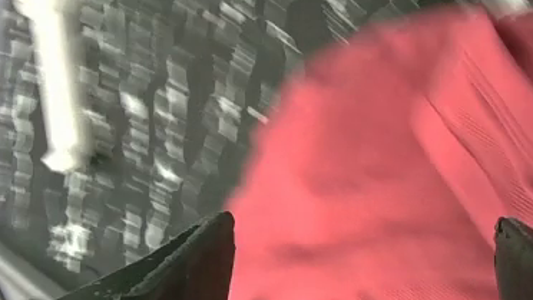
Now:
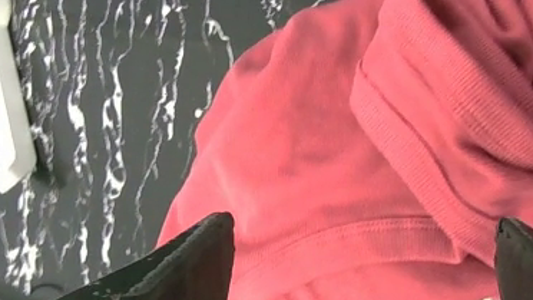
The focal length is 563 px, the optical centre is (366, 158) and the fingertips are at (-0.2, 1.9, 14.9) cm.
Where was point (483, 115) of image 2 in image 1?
out of view
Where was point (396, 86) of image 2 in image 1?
[464, 116]
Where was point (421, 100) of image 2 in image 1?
[489, 132]
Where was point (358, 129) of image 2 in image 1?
[422, 152]
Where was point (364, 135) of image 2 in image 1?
[427, 158]
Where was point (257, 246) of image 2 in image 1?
[311, 252]
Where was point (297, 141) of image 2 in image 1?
[360, 156]
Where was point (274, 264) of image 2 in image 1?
[328, 272]
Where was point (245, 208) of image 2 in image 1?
[303, 215]
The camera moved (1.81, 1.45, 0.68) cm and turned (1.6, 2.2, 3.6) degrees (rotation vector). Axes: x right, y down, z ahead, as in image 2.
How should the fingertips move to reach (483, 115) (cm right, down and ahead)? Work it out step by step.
Same point in image 1: out of view, so can't triangulate
Depth ≈ 21.0 cm
Right of the camera = (x - centre x) · depth / focal length = (483 - 366) · 21.0 / 563 = 4.4 cm
Down from the camera = (y - centre y) · depth / focal length = (115 - 158) · 21.0 / 563 = -1.6 cm
Offset = (right, down, depth) - fingertips = (4.4, -1.6, 21.0) - (-0.2, 1.9, 14.9) = (4.6, -3.5, 6.1) cm
Is that point where the fingertips would close? no
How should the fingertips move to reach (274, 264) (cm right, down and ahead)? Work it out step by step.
Same point in image 1: (328, 272)
Lens distortion: small
With the camera's turn undone = (328, 272) rotated by (-1.6, -2.2, -3.6) degrees = (314, 292)
Shift in x = 314 - 274 = 40 px
Pixels from centre = 314 - 366 = -52 px
Depth = (focal length · move right - pixels from centre · move ahead) / shift = (563 · 1.81 - (-52) · 0.68) / 40 = (1019.03 - (-35.36)) / 40 = 1054.39 / 40 = 26.4 cm
Right of the camera = (x - centre x) · depth / focal length = (274 - 366) · 26.4 / 563 = -4.3 cm
Down from the camera = (y - centre y) · depth / focal length = (264 - 158) · 26.4 / 563 = 5.0 cm
Offset = (right, down, depth) - fingertips = (-4.3, 5.0, 26.4) - (-0.2, 1.9, 14.9) = (-4.1, 3.1, 11.5) cm
Is that point where the fingertips would close? no
